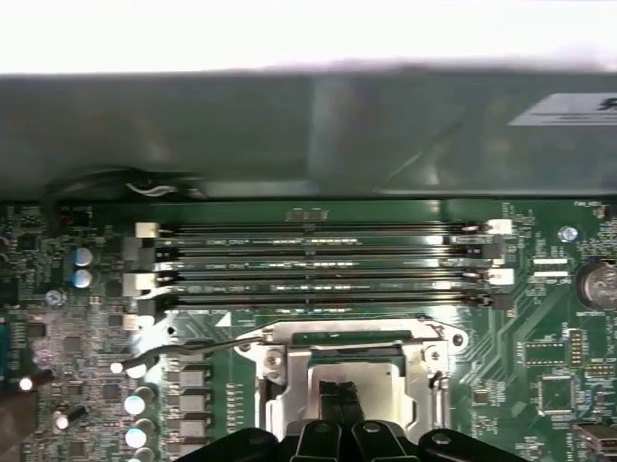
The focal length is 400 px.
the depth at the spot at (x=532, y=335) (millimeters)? around 175 mm
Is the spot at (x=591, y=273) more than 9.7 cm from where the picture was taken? yes
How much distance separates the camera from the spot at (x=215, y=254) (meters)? around 0.172 m
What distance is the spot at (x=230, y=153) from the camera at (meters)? around 0.111 m
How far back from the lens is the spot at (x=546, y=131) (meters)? around 0.083 m
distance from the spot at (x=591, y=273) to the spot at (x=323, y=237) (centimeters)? around 11.9 cm
